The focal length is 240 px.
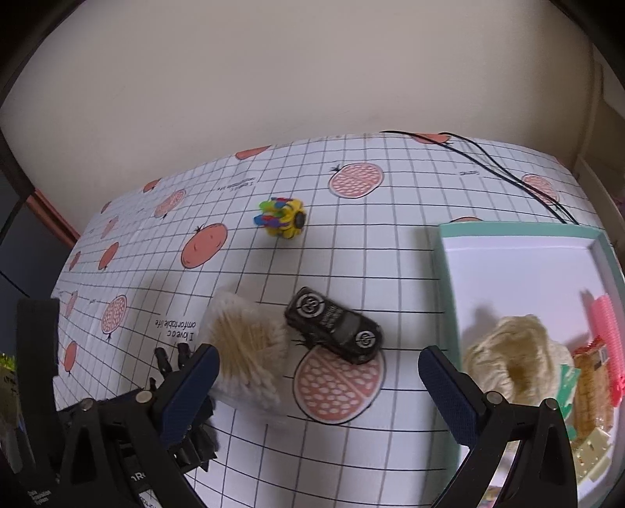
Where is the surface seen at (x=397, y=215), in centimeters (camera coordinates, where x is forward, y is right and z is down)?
(22.2, 7.9, -5.9)

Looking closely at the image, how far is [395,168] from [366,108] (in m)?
0.16

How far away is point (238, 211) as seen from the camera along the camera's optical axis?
0.28m

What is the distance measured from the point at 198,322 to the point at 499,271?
0.914 ft

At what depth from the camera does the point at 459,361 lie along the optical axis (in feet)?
0.38

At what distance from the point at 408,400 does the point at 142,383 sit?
25.4 centimetres

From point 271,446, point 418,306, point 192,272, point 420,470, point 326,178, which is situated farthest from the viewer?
point 326,178

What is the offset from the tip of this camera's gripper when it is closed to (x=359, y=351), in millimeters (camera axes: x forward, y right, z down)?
(21, 27, 13)

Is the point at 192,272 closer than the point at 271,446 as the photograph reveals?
No

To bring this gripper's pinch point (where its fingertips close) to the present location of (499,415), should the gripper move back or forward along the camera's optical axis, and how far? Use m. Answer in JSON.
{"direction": "back", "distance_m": 0.078}

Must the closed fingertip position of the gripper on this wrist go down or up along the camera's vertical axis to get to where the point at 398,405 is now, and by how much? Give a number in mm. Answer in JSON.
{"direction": "down", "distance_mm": 50}

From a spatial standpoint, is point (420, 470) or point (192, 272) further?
point (192, 272)

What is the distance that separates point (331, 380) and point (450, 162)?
11.20 inches

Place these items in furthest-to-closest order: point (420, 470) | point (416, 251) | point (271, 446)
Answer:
1. point (416, 251)
2. point (271, 446)
3. point (420, 470)

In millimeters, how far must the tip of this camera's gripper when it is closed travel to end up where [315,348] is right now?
49

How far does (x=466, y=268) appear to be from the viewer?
0.17m

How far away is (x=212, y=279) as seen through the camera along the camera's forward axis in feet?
0.77

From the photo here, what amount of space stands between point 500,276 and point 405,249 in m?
0.09

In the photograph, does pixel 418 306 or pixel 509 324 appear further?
pixel 418 306

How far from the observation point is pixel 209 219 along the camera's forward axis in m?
0.29

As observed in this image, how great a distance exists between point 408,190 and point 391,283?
0.12 metres

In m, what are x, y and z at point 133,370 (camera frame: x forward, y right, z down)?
(0.199, -0.208, 0.107)

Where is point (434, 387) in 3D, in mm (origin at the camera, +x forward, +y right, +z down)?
(84, 50, 46)

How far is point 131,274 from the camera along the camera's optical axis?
28.6 cm

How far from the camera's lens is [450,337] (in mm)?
142

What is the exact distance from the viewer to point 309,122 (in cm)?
36.1

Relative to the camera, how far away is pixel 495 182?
216mm
